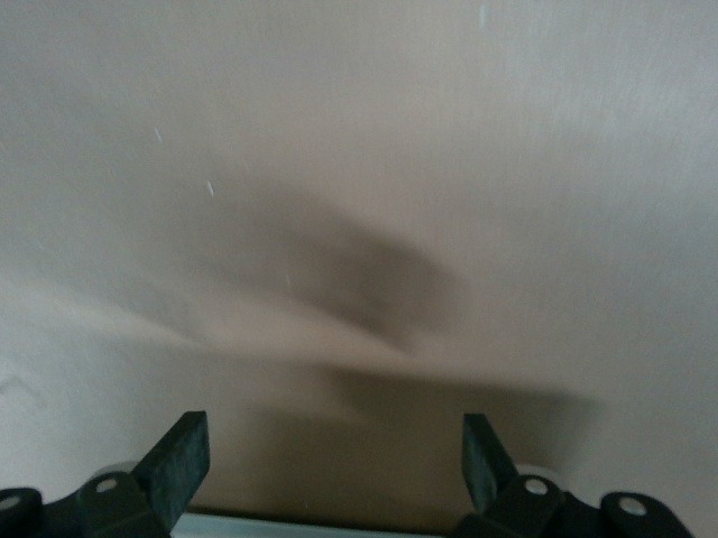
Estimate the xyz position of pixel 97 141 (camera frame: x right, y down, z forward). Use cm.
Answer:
(-9.8, -4.9, 15.9)

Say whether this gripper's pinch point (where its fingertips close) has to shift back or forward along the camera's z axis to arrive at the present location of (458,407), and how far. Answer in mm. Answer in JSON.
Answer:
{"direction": "forward", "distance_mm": 47}

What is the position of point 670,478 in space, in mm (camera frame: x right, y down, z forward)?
(161, 107, 226)

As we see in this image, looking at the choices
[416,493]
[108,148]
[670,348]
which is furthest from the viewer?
[416,493]

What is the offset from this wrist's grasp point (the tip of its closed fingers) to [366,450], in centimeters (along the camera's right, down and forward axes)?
(1.2, 3.3, 6.9)

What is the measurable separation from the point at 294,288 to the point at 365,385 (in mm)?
61

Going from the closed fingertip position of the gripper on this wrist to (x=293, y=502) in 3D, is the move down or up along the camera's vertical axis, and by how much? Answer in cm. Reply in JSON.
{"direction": "down", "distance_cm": 7.7}

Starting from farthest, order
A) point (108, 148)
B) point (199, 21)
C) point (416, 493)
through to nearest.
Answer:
point (416, 493) > point (108, 148) > point (199, 21)

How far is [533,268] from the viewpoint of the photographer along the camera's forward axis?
17.1cm

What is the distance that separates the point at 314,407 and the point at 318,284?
0.074 meters

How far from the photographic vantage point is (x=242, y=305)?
191 millimetres

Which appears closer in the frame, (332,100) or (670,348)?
(332,100)

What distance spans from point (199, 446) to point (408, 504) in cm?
16.0

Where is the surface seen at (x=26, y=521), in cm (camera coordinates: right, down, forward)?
(-7.3, 5.4, 9.5)

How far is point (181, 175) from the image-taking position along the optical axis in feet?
0.536

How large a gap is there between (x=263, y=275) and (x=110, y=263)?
0.067 metres

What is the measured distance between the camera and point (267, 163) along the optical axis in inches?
6.22

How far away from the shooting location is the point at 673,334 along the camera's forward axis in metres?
0.181

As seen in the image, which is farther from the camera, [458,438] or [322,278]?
[458,438]

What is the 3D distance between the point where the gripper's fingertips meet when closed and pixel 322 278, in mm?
63

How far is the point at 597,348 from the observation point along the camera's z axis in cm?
18.7

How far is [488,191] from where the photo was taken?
15.7 cm

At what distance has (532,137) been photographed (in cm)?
14.6

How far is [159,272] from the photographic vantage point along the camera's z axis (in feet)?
0.612

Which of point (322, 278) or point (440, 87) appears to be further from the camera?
point (322, 278)

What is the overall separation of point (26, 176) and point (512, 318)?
0.668 ft

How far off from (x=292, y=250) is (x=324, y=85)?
0.064 meters
